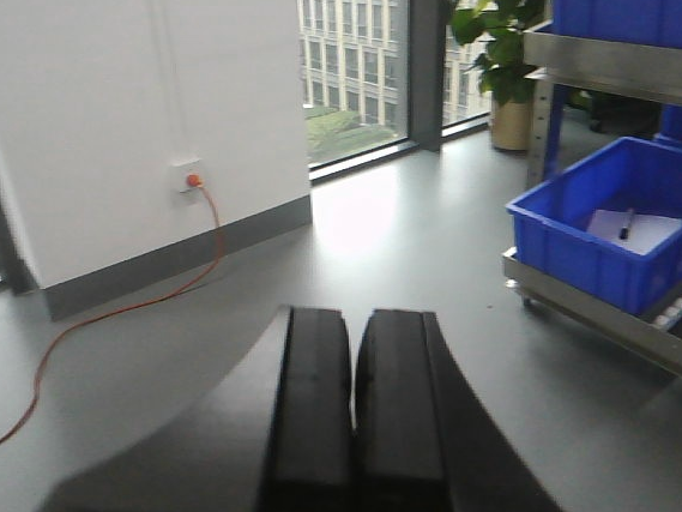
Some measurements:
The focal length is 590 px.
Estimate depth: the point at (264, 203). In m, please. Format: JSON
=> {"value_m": 1.99}
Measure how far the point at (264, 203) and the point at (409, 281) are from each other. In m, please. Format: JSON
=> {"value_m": 0.57}
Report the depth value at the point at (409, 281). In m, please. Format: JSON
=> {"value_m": 1.76}
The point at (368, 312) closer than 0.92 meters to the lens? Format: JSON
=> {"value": false}
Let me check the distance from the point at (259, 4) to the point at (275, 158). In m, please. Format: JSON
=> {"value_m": 0.49}
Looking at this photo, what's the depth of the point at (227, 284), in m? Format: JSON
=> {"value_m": 1.80}
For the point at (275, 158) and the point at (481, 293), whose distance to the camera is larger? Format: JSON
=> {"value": "point at (275, 158)"}
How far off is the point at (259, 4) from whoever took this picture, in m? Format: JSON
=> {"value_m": 1.74}
